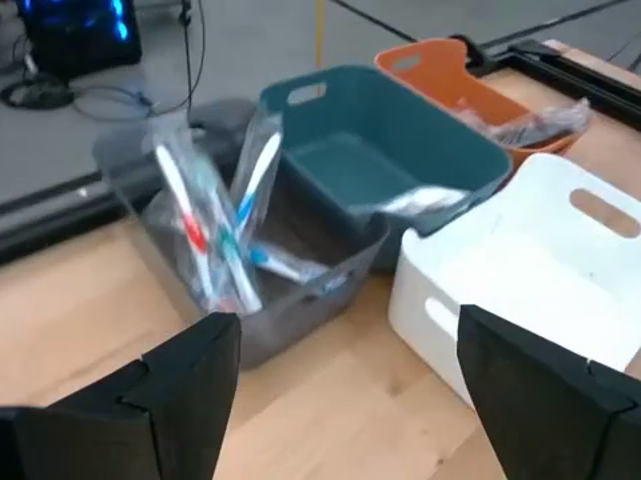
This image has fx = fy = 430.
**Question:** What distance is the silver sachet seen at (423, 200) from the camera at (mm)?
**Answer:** approximately 336 millimeters

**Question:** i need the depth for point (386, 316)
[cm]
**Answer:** approximately 33.2 centimeters

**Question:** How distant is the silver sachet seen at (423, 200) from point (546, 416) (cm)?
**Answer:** approximately 27.4 centimeters

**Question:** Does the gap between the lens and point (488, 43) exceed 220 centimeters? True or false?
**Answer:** true

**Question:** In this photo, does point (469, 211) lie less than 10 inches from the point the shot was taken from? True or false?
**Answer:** false

